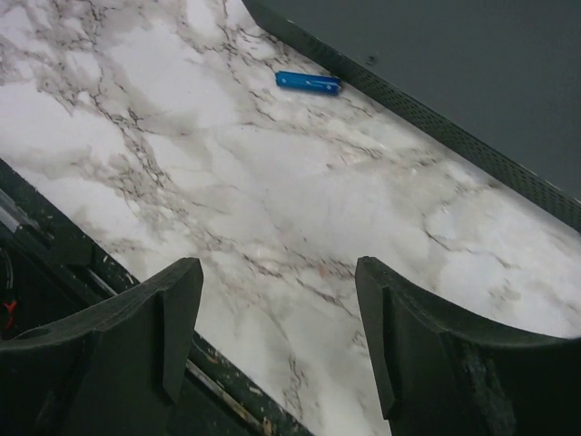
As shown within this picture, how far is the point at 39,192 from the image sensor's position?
302 millimetres

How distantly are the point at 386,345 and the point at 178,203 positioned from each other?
19.9 centimetres

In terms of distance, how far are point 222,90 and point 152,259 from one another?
135 mm

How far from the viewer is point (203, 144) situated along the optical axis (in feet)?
0.851

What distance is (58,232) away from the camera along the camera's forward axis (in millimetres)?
299

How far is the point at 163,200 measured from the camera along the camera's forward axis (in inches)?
10.52

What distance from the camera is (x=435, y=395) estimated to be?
0.233ft

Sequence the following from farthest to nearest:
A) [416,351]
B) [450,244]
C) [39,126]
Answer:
[39,126]
[450,244]
[416,351]

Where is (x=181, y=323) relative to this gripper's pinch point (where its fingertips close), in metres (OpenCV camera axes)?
(-0.032, 0.015, -0.029)

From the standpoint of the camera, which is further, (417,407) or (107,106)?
(107,106)

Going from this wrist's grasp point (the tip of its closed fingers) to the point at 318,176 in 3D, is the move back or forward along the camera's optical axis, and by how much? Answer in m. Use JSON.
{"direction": "forward", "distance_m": 0.086}

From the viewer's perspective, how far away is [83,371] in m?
0.065

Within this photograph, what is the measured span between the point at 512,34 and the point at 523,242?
4.31 inches

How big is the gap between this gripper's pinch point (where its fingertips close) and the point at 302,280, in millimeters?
89

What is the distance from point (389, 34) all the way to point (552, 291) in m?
0.165

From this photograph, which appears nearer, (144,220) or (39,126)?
(144,220)

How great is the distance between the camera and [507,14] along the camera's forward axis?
0.551 ft

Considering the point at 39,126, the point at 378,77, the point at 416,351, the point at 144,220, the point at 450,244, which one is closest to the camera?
the point at 416,351

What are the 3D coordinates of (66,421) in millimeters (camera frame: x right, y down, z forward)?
(-41, 37, 64)

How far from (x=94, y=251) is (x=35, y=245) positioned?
60mm

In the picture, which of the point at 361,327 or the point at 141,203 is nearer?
the point at 361,327

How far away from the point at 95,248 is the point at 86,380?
0.253 metres

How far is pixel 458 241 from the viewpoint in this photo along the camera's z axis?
210 millimetres

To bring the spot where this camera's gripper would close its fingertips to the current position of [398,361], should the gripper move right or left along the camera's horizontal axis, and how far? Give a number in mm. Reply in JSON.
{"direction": "right", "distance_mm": 34}

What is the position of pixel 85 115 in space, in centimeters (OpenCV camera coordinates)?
(-17.1, -8.6, 29.1)

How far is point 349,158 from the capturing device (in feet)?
0.754

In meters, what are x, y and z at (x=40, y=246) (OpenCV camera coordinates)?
(-0.215, 0.023, 0.300)
